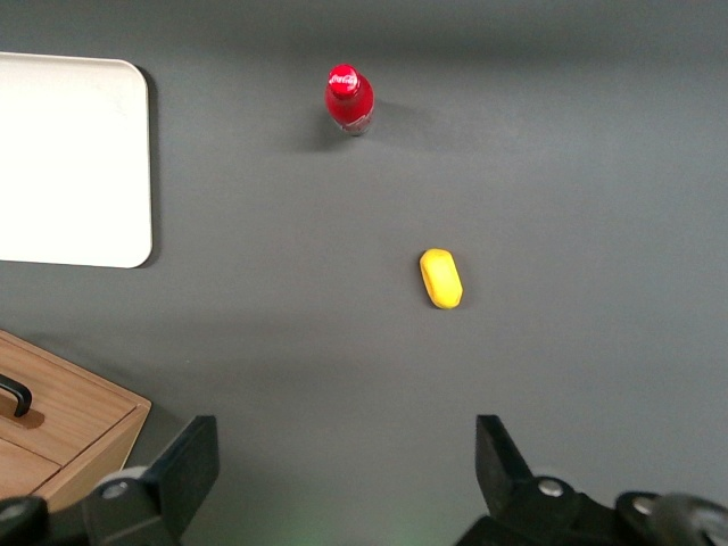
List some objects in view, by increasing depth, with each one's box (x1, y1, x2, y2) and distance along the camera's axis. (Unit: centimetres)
red bottle: [325, 65, 374, 135], 40.5 cm
wooden drawer box: [0, 331, 151, 511], 53.3 cm
yellow object: [420, 248, 463, 309], 56.1 cm
white tray: [0, 52, 151, 267], 58.4 cm

